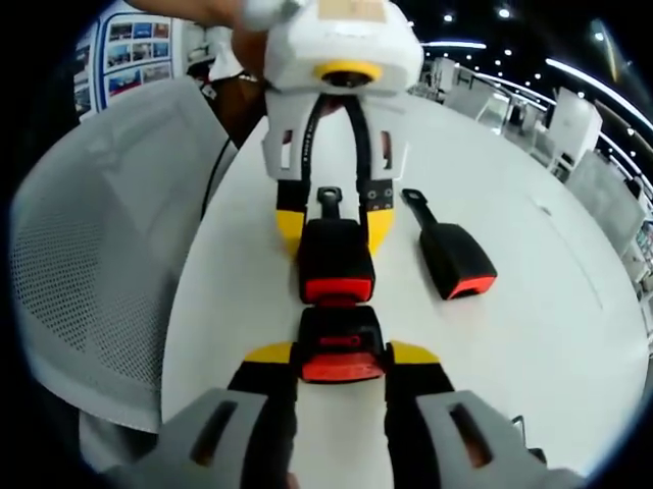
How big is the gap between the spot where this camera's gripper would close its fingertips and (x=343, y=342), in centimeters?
2.0

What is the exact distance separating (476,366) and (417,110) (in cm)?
101.4

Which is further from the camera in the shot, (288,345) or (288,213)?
(288,213)

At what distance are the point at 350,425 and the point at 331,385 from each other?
2.9cm

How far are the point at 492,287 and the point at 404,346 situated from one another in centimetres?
13.2

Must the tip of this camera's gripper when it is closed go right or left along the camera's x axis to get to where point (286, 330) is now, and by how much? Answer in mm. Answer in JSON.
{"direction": "left", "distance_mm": 36}

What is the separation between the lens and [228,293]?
0.503 feet

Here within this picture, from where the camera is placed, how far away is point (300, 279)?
140 mm

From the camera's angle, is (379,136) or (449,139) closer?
(379,136)

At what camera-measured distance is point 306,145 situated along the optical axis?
134 millimetres

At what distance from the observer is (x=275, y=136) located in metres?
0.12

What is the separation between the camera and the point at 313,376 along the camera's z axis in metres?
0.11

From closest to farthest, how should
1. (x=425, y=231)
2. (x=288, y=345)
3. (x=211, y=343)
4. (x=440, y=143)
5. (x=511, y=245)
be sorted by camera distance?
1. (x=288, y=345)
2. (x=211, y=343)
3. (x=425, y=231)
4. (x=511, y=245)
5. (x=440, y=143)

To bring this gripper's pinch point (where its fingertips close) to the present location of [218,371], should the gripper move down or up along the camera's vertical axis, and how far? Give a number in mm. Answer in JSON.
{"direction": "down", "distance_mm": 19}

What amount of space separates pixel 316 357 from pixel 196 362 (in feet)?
0.29

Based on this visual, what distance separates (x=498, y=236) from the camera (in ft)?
0.70

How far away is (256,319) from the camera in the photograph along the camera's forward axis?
14.1 centimetres

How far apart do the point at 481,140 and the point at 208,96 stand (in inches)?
47.94

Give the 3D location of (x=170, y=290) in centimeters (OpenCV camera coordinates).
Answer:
(-16.0, 4.0, 16.5)

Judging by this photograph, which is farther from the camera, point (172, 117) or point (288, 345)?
point (172, 117)

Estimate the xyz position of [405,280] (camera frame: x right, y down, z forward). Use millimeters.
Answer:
(59, 25, 169)

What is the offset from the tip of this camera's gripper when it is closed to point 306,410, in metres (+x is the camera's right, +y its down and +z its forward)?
(-0.020, 0.033, -0.023)

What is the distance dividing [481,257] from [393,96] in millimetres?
141

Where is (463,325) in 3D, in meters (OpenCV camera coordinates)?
(0.102, 0.059, 0.141)

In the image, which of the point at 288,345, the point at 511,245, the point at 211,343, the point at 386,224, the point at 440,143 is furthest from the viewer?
the point at 440,143

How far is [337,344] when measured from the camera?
10.9 centimetres

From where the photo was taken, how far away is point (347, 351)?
107 millimetres
